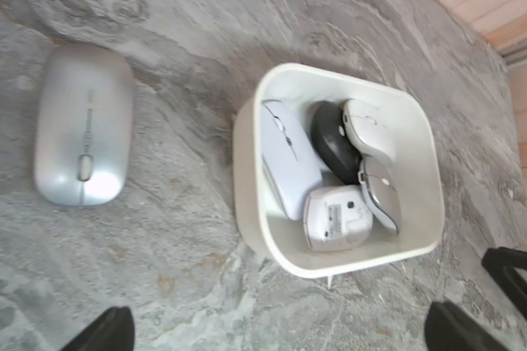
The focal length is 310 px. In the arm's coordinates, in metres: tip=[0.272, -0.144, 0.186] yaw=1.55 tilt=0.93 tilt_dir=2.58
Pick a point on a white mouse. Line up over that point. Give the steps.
White mouse: at (370, 137)
Where the gripper would land: (148, 270)
Gap right in the picture: about 0.194 m
Gap up in the picture: about 0.114 m
Picture right, in the arm's axes = (cos(yaw), sin(yaw)) = (cos(1.55), sin(1.55)) = (0.021, 1.000)
Picture up, in the arm's axes = (-sin(yaw), cos(yaw)) = (-1.000, 0.021)
Move = gap right * picture right + gap up * picture up = 0.194 * (0.021, 1.000) + 0.114 * (-1.000, 0.021) = (-0.110, 0.196) m
New position = tip + move = (0.272, -0.144) + (-0.110, 0.196) = (0.162, 0.052) m
Distance to move = sqrt((-0.110)^2 + 0.196^2) = 0.225 m
Already lined up (within 0.02 m)? 0.225 >= 0.02, so no
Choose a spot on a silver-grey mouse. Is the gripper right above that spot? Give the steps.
Silver-grey mouse: at (83, 131)
Where the gripper would land: (148, 270)
Gap right in the picture: about -0.056 m
Gap up in the picture: about 0.085 m
Picture right, in the arm's axes = (cos(yaw), sin(yaw)) = (cos(1.55), sin(1.55)) = (0.021, 1.000)
Picture up, in the arm's axes = (-sin(yaw), cos(yaw)) = (-1.000, 0.021)
Move = gap right * picture right + gap up * picture up = -0.056 * (0.021, 1.000) + 0.085 * (-1.000, 0.021) = (-0.086, -0.054) m
New position = tip + move = (0.272, -0.144) + (-0.086, -0.054) = (0.186, -0.198) m
Distance to move = sqrt((-0.086)^2 + (-0.054)^2) = 0.102 m
Lined up (within 0.02 m)? 0.102 >= 0.02, so no
